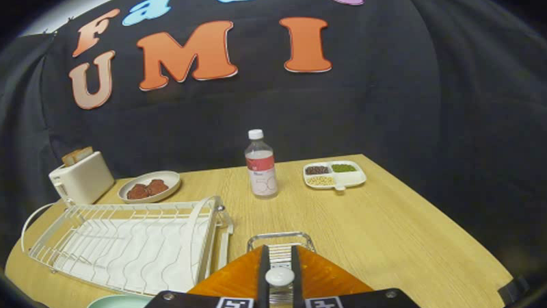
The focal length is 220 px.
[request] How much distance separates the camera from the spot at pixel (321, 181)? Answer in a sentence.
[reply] The distance from the camera to the spot at pixel (321, 181) is 19.9 inches.
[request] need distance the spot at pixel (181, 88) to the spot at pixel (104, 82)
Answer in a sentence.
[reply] distance from the spot at pixel (181, 88) to the spot at pixel (104, 82) is roughly 13.6 inches
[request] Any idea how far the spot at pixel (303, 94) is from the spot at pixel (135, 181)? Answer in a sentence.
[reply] The real-world distance between the spot at pixel (303, 94) and the spot at pixel (135, 181) is approximately 23.5 inches.
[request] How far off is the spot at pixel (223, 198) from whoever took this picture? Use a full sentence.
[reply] The distance between the camera and the spot at pixel (223, 198) comes out to 19.8 inches.
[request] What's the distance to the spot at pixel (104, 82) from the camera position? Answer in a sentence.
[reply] The range from the camera to the spot at pixel (104, 82) is 24.4 inches.
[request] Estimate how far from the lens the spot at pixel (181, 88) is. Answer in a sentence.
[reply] The estimated depth of the spot at pixel (181, 88) from the camera is 25.2 inches.
